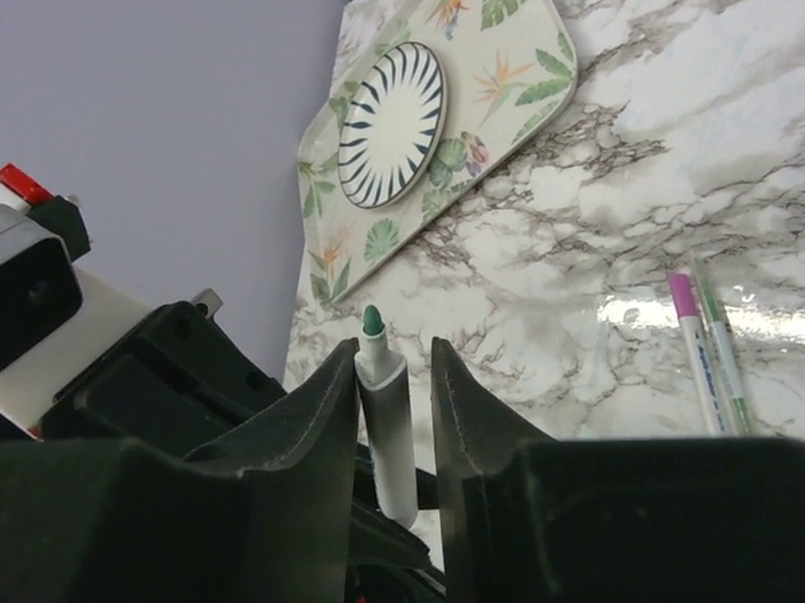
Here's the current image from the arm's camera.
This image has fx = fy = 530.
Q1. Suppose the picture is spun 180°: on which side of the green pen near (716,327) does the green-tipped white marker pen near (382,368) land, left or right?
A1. right

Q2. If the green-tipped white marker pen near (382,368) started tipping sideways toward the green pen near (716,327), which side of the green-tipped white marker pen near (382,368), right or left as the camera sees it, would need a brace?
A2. right

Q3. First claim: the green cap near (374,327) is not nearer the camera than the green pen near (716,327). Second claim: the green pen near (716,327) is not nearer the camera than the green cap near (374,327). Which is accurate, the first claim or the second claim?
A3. the second claim

